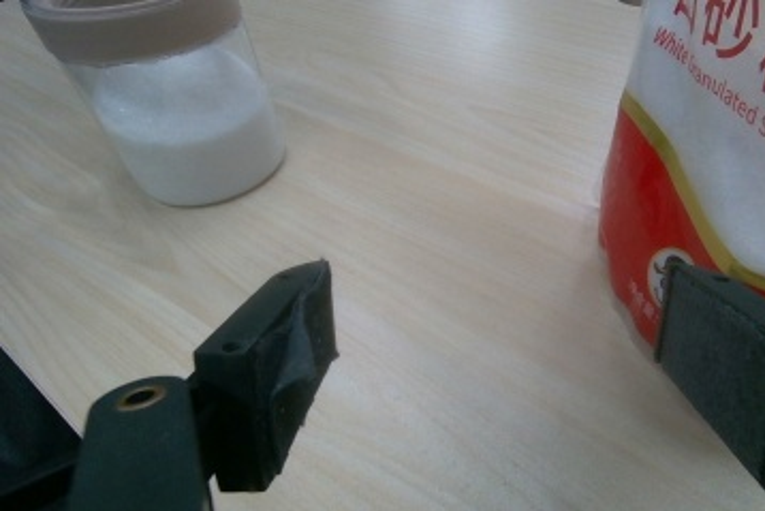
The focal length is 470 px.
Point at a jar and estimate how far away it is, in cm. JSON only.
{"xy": [154, 56], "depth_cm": 18.4}
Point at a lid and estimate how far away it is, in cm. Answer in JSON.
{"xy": [99, 33], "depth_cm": 17.3}
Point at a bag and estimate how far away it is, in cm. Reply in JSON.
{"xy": [757, 165], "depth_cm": 11.3}
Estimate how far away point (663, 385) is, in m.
0.158
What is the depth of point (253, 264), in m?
0.209
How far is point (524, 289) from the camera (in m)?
0.191
